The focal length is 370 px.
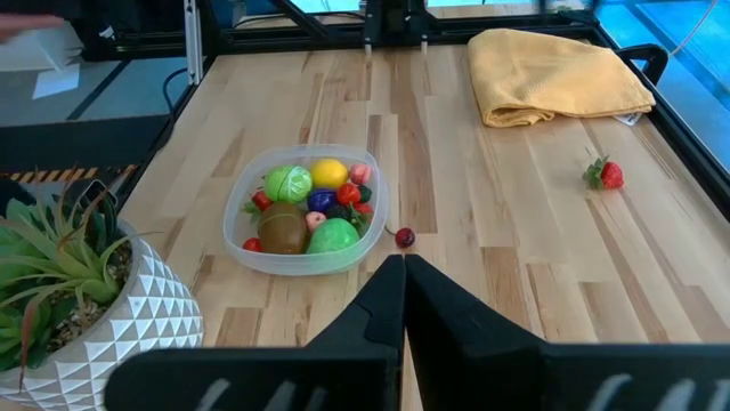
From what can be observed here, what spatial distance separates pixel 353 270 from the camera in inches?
15.36

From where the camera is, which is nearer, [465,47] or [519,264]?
[519,264]

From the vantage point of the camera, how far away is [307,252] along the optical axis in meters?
0.375

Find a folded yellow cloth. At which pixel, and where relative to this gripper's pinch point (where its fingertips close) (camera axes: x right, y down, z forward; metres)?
(560, 74), offset (0.266, -0.212, 0.430)

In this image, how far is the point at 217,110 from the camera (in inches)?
23.70

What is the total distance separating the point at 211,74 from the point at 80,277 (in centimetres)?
54.6

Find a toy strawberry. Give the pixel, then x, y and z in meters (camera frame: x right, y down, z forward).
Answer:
(606, 172), at (0.273, -0.039, 0.428)

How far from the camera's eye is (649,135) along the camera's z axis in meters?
0.502

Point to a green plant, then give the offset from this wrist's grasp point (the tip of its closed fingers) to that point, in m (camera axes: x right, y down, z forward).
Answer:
(79, 298), offset (-0.191, 0.038, 0.116)

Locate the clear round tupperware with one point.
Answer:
(303,211)

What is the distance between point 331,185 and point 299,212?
0.162 ft

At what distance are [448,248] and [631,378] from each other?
0.370 metres

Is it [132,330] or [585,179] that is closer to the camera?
[132,330]

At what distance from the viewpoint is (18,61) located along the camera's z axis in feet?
2.241

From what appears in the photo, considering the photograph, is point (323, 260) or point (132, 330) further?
point (323, 260)

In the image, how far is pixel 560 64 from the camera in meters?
0.555

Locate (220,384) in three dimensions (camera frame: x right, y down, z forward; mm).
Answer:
(-15, 17, 35)

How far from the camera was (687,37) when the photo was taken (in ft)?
8.051

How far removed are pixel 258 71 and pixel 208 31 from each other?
12.5 cm

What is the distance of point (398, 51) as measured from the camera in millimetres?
694

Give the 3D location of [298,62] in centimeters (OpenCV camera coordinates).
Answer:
(-13.9, -27.0, 69.1)
